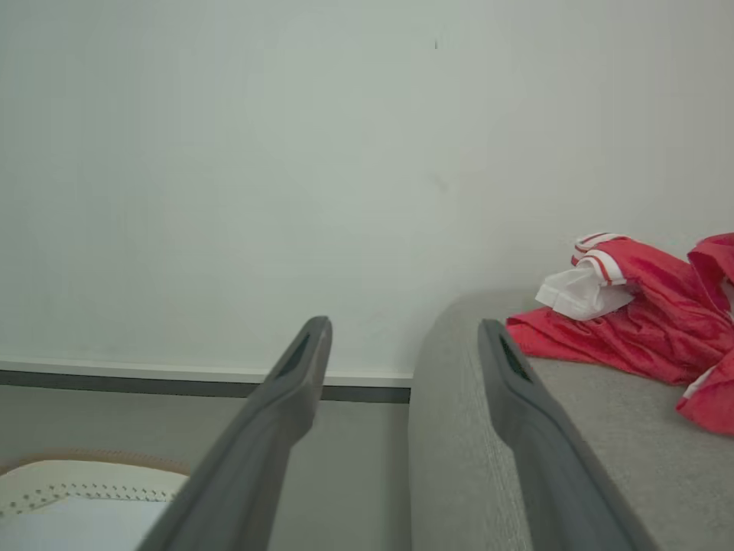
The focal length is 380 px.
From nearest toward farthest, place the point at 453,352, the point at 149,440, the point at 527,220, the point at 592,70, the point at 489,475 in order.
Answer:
the point at 489,475 → the point at 453,352 → the point at 592,70 → the point at 527,220 → the point at 149,440

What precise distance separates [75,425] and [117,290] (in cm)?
26.6

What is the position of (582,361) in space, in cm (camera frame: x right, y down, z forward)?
(18.7, 7.4, 29.9)

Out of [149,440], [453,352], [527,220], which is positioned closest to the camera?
[453,352]

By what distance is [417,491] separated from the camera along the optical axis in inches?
14.37

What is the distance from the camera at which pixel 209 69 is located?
19.60 inches

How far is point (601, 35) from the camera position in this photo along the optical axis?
0.44m

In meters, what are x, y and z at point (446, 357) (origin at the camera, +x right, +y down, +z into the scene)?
(0.085, 0.088, 0.389)

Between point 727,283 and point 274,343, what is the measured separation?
2.080ft

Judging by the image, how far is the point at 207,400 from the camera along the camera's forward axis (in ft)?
2.43

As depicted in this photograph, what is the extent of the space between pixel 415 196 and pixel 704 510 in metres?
0.47

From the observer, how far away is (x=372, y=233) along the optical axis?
1.906 ft

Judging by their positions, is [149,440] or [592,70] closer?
[592,70]

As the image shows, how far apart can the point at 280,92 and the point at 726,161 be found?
0.64 metres

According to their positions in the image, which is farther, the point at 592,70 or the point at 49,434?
the point at 49,434

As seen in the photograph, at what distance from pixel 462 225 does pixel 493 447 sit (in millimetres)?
370

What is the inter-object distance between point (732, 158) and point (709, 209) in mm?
78

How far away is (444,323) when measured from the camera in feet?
1.47

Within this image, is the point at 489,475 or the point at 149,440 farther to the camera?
the point at 149,440

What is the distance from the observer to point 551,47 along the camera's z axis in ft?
1.49

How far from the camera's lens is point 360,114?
50.8 cm

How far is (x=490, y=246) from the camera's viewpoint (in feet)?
1.89

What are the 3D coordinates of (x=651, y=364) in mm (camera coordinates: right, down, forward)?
(228, 71, 268)
